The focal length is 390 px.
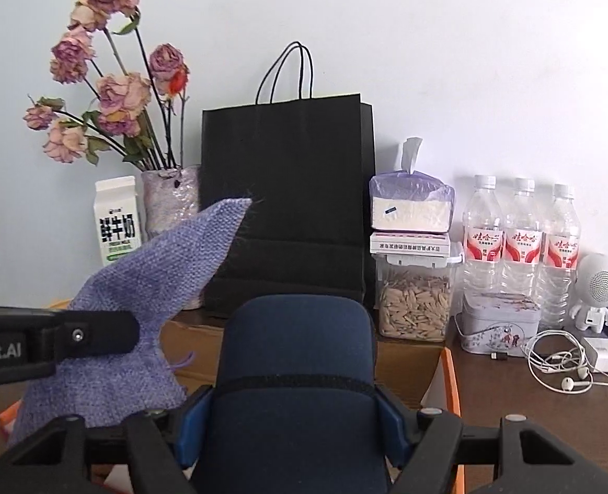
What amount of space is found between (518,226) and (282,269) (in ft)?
1.166

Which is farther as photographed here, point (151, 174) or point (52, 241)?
point (52, 241)

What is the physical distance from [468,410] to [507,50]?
0.518 m

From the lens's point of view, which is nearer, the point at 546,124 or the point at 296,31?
the point at 546,124

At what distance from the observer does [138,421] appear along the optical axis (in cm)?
8.2

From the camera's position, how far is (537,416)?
32.1cm

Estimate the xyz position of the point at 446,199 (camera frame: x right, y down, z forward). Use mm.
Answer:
(174, -62, 454)

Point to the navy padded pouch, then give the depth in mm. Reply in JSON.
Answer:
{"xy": [292, 368], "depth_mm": 126}

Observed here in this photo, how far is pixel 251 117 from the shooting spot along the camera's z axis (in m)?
0.549

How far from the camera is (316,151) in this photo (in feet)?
1.688

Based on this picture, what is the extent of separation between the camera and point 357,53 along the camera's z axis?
567mm

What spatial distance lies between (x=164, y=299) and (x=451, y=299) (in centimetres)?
42.0

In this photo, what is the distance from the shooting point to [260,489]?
0.293 feet

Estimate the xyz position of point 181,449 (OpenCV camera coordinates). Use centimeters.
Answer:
(-3.1, 5.0, 8.4)

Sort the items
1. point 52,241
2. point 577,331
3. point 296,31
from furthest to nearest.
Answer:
point 52,241, point 296,31, point 577,331

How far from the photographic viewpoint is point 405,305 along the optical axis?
0.503m

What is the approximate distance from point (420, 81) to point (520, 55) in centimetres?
17.3

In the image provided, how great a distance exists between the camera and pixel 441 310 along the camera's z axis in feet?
1.608
